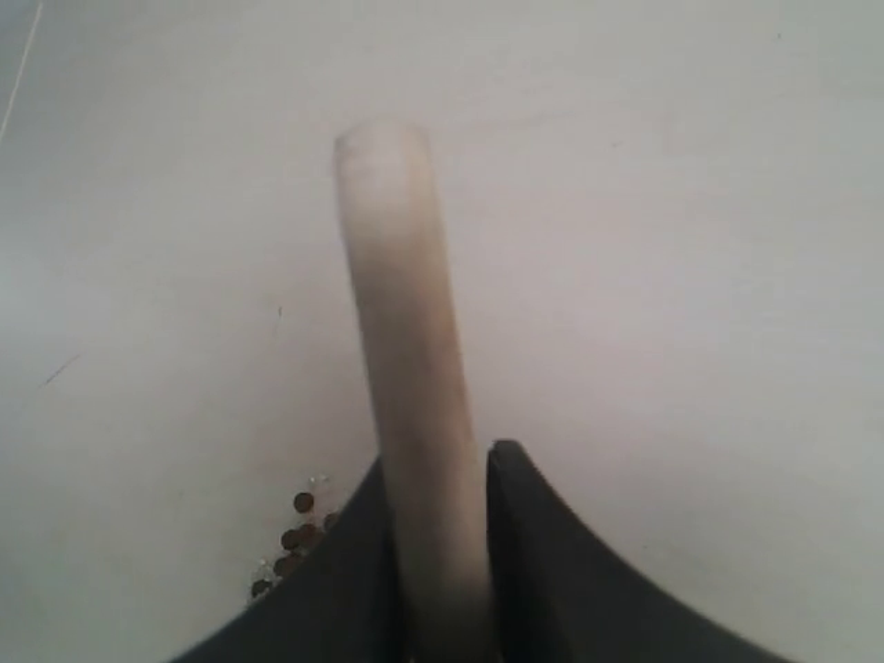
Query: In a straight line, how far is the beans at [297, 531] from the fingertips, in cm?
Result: 15.9 cm
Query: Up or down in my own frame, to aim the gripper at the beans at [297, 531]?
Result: down
